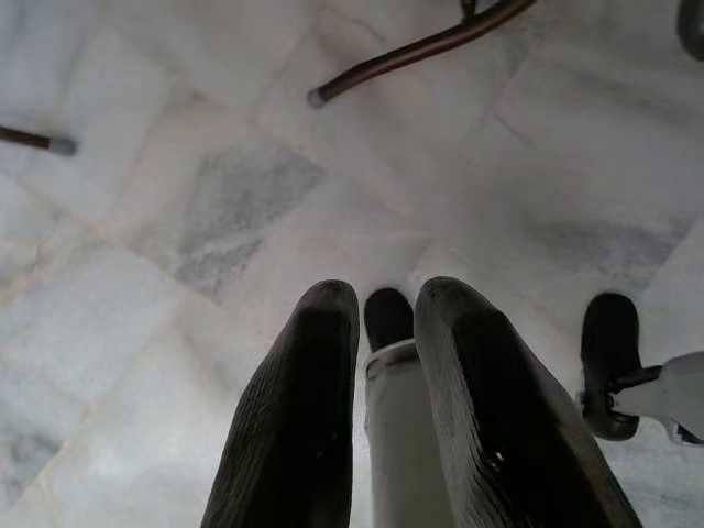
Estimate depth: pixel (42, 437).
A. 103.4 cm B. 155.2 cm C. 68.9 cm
C. 68.9 cm
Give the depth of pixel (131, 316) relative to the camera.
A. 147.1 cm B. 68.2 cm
B. 68.2 cm
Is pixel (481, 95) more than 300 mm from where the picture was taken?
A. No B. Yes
B. Yes
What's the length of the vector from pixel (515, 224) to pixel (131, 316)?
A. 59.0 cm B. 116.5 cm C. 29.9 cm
A. 59.0 cm
